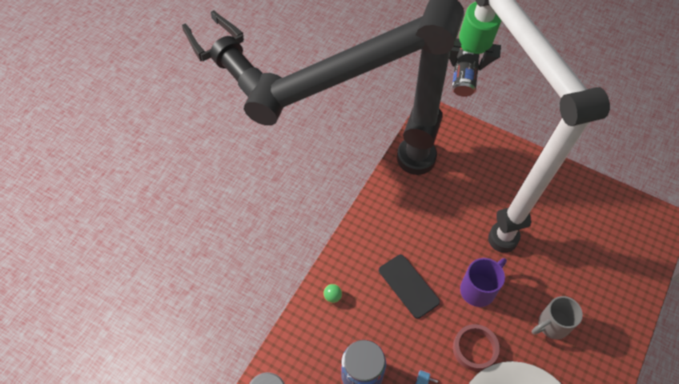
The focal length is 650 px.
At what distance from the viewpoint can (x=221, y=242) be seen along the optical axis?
2.521m

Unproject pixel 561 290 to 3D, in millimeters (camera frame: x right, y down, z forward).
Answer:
(493, 219, 1436)

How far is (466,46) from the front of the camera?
1.350m

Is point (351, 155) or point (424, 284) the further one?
point (351, 155)

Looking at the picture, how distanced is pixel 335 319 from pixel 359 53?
1.860 feet

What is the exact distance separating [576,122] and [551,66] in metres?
0.116

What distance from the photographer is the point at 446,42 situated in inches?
46.66

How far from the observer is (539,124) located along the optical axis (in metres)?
2.821

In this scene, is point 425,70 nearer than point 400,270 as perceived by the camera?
Yes

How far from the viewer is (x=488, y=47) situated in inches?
53.13

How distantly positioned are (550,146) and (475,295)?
0.396 metres

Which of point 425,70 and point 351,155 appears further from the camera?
point 351,155

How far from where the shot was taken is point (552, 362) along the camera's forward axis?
1356 mm

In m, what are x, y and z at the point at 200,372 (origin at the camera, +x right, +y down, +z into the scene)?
(-0.487, 0.633, 2.268)

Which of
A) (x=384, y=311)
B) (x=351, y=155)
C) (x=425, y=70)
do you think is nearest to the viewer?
(x=425, y=70)

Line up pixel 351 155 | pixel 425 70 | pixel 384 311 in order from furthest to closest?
pixel 351 155, pixel 384 311, pixel 425 70

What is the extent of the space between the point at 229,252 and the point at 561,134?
1.660 m

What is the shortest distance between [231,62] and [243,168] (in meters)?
1.363

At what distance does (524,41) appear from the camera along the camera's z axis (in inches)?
44.19

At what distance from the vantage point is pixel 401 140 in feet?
5.360

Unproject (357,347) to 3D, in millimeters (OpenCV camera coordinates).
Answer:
(35, 301, 1251)

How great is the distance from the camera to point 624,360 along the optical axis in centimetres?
136.0

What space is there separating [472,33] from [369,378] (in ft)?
2.327
